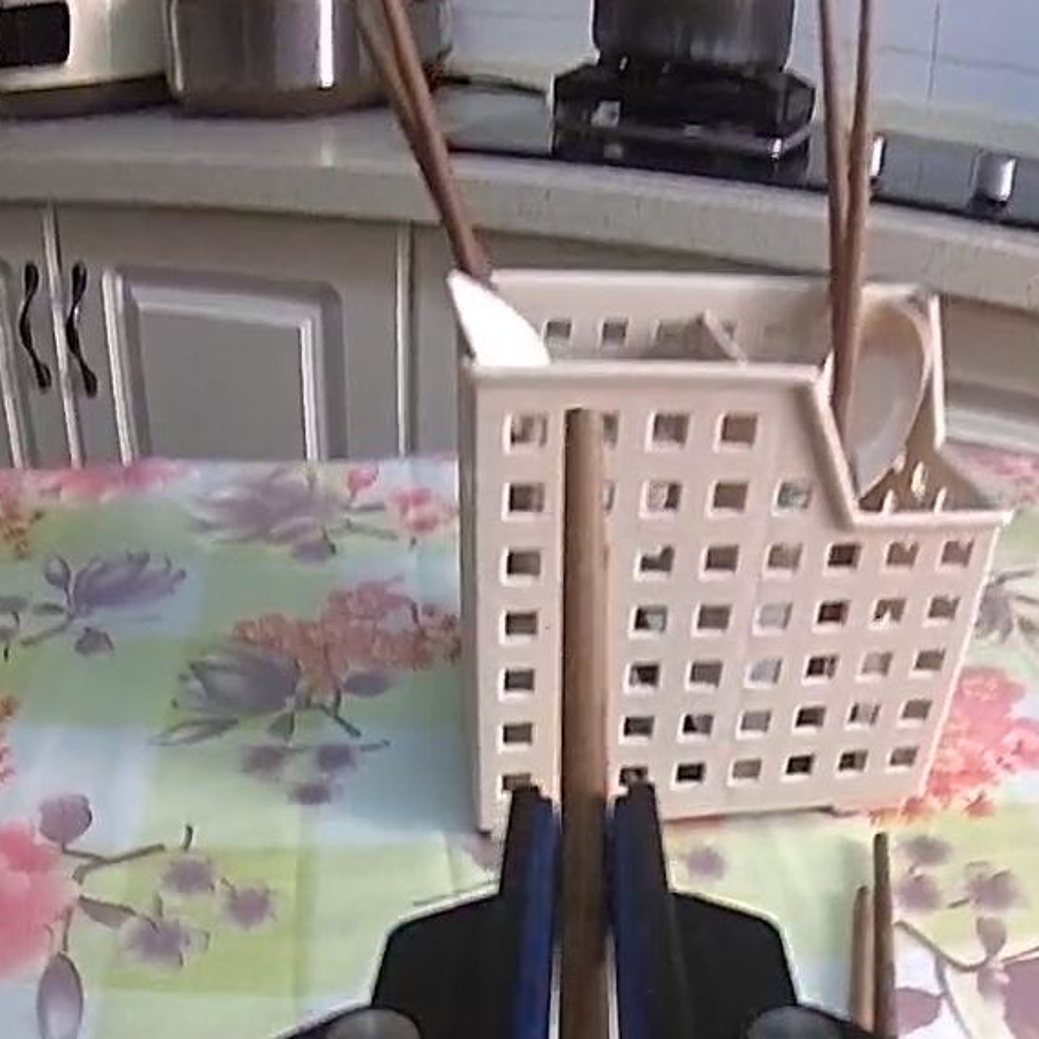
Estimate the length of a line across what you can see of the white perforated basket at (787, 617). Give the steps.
Physical size ≈ 16.2 cm
Edges: (727, 277), (740, 813)
Size in the image = √((740 − 727)² + (813 − 277)²) = 536 px
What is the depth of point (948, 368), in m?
0.761
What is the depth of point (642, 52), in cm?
93.4
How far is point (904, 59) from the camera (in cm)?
118.3
